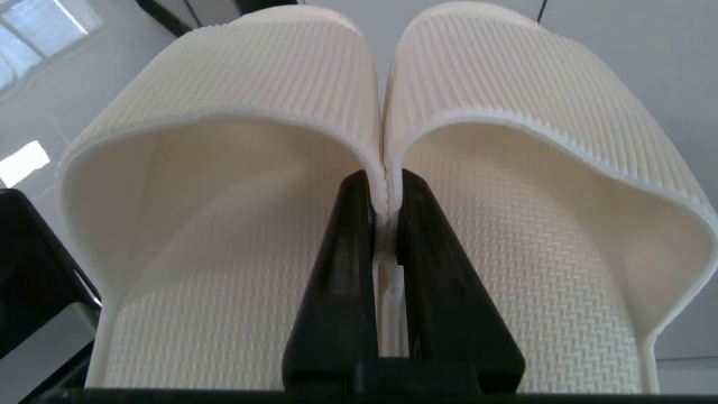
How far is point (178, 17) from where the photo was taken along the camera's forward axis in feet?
2.681

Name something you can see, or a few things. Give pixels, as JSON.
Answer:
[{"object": "white slippers", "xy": [224, 168]}]
